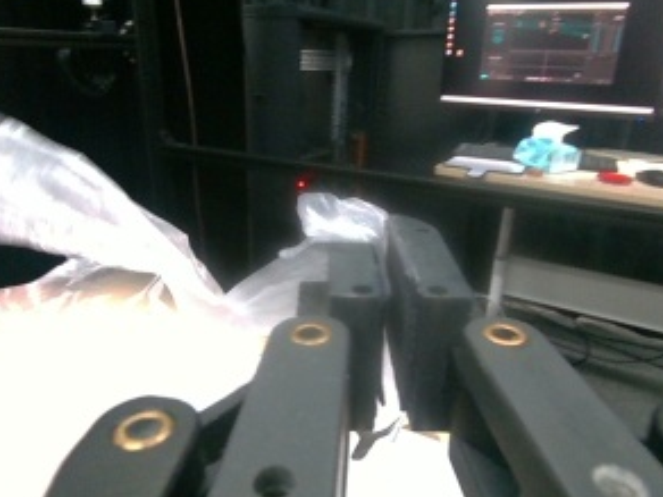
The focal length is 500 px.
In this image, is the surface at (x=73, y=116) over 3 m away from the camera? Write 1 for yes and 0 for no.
0
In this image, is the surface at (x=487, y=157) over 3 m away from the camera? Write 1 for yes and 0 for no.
0
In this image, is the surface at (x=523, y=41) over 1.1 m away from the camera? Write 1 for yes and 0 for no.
1
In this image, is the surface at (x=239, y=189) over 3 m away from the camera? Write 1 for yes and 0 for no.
0
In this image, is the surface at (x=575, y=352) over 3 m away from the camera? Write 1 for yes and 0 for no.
0
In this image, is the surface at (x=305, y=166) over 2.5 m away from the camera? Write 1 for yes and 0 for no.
0
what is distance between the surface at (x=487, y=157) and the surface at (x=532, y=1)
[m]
0.49
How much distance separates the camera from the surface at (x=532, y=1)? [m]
1.40
